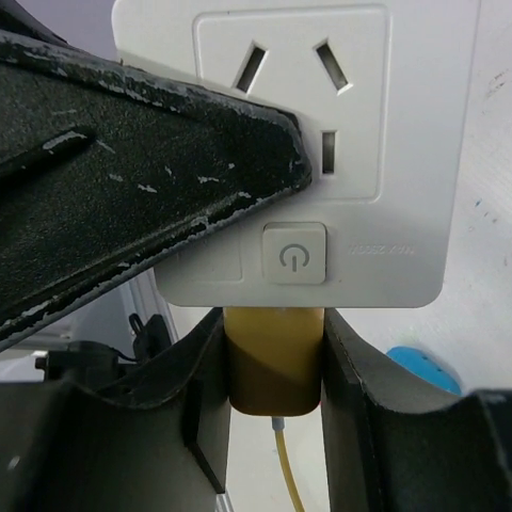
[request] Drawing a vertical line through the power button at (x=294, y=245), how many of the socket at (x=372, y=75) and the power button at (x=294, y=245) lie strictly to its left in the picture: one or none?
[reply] None
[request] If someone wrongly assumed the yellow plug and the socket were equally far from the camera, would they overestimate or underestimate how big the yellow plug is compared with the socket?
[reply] Underestimate
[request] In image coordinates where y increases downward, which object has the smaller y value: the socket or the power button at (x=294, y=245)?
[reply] The socket
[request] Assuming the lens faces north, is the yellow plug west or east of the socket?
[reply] West
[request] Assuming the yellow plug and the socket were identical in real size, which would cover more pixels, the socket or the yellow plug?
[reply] The socket
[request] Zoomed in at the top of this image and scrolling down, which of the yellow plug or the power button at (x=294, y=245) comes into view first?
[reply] The power button
